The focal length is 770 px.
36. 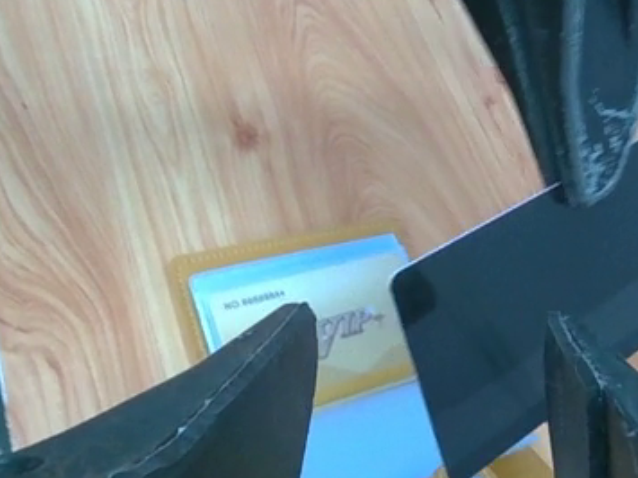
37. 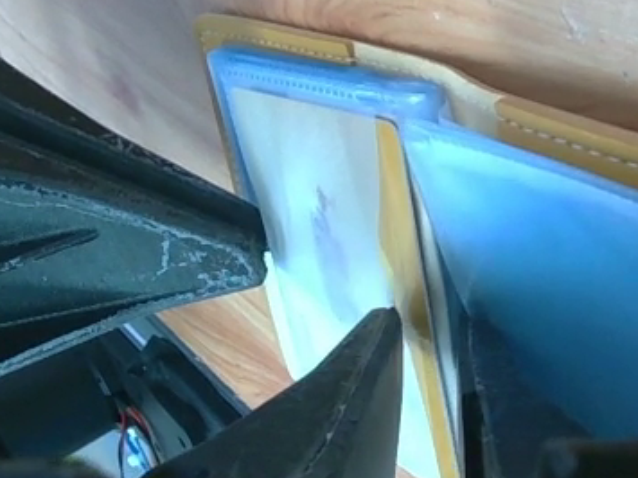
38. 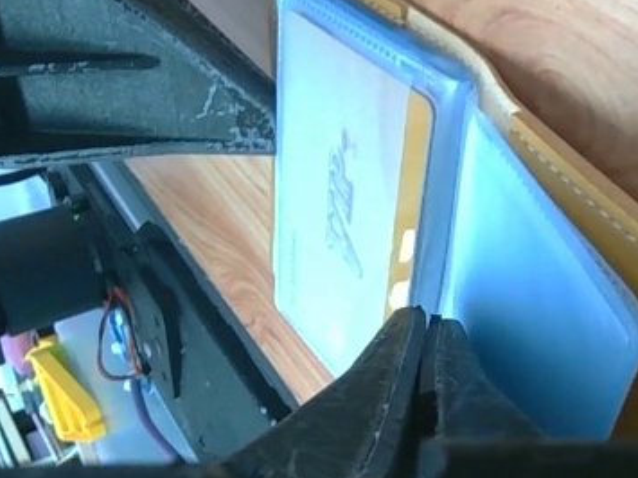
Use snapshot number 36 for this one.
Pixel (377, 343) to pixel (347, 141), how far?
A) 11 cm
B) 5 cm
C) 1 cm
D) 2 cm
A
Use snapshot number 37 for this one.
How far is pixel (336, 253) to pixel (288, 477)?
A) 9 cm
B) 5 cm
A
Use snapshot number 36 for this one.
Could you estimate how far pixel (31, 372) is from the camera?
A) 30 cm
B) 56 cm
A
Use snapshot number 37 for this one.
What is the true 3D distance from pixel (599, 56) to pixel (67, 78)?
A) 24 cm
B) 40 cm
A
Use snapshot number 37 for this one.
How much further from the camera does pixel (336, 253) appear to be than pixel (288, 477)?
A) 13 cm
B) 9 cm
B
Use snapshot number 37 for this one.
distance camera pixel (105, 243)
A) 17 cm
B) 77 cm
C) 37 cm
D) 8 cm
A
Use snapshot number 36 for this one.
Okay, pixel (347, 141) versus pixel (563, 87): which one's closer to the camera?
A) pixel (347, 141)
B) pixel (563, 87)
B
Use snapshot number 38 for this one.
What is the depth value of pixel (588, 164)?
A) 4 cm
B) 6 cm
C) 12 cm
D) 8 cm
C
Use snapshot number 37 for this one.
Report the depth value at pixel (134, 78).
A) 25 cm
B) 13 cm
A
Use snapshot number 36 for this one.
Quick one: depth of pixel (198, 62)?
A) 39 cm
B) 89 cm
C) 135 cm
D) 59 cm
A
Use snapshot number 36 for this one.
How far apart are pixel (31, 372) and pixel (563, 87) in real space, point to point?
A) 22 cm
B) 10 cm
A
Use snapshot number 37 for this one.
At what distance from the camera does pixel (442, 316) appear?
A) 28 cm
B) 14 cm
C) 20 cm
B
